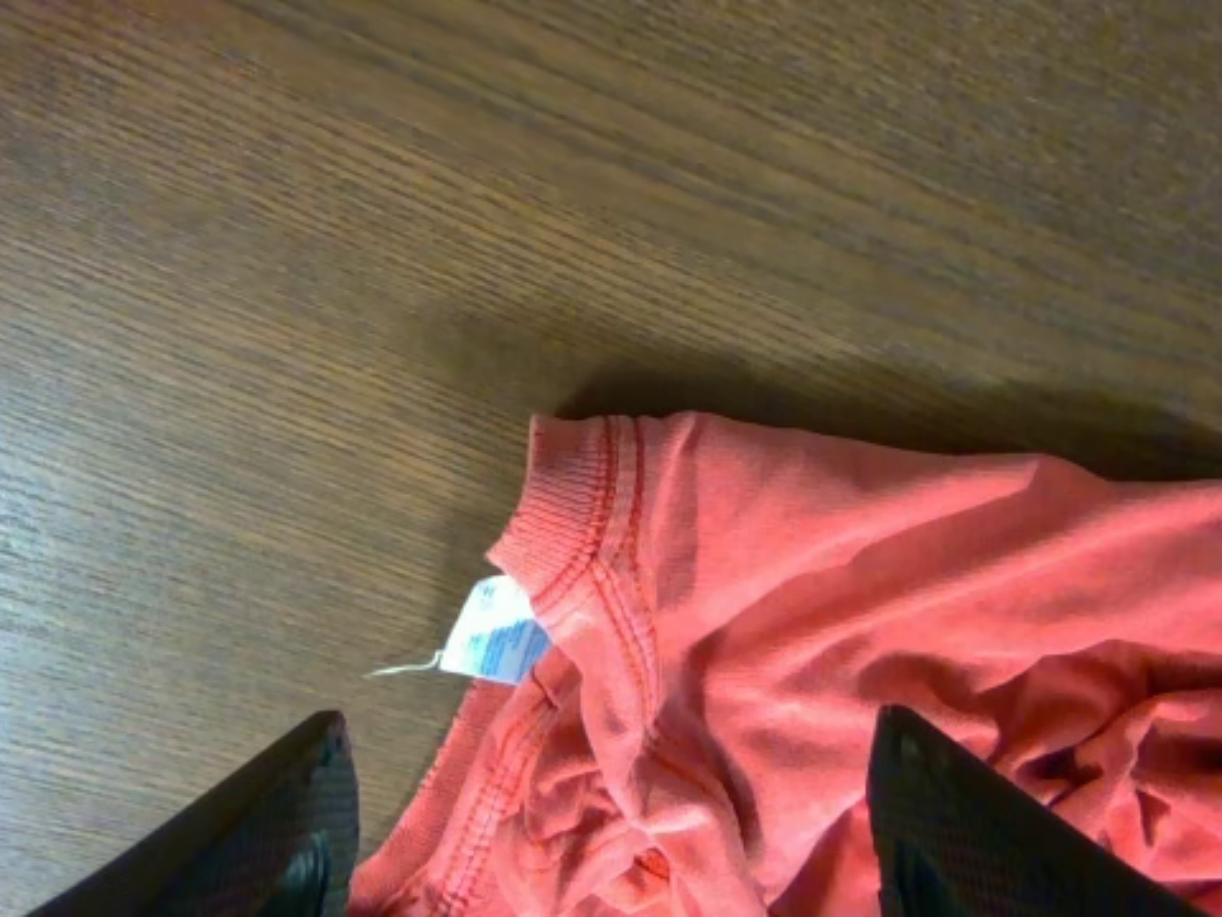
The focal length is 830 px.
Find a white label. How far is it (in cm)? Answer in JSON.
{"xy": [500, 640], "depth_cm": 19.8}
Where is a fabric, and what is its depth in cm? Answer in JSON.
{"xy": [1157, 638], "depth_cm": 19.7}
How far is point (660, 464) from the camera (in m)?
0.170
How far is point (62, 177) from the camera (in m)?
0.167
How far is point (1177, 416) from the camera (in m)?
0.203
